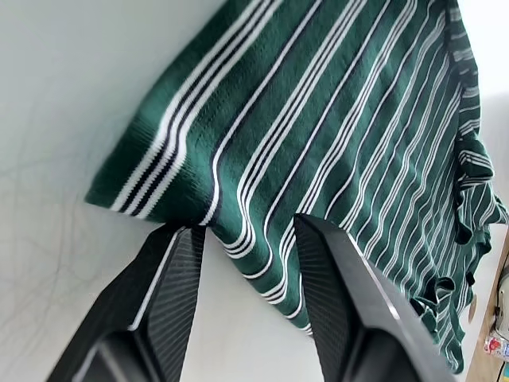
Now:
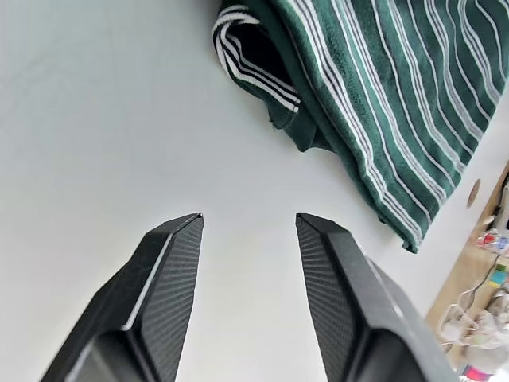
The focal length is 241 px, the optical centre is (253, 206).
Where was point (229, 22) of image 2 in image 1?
moved
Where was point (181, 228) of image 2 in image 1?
on the gripper
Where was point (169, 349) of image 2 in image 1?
on the gripper
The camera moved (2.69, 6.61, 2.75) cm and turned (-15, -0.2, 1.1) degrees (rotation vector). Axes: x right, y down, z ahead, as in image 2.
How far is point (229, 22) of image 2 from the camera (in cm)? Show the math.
Match in image 1: it moved, so can't triangulate
Depth ~ 10.3 cm
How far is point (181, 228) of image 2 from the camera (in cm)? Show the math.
Match in image 1: it moves with the camera, so can't triangulate
Depth ~ 7.7 cm
